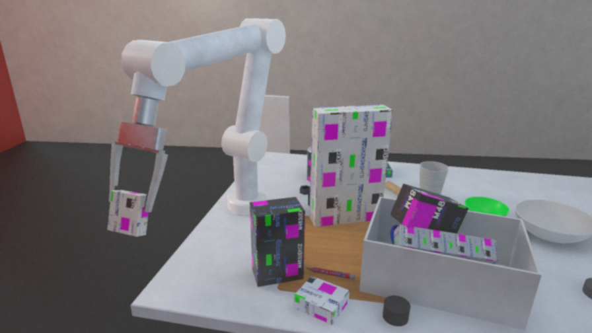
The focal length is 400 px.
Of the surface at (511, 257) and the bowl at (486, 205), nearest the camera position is the surface at (511, 257).
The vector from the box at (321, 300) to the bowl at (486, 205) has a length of 638 millimetres.
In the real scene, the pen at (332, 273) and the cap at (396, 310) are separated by 169 millimetres, point to point.
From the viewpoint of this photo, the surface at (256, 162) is 1047 millimetres away.
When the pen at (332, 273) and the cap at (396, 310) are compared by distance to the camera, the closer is the cap.
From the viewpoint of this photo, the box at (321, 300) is 734 millimetres away.
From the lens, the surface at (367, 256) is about 768 millimetres away.
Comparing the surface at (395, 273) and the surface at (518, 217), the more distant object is the surface at (518, 217).
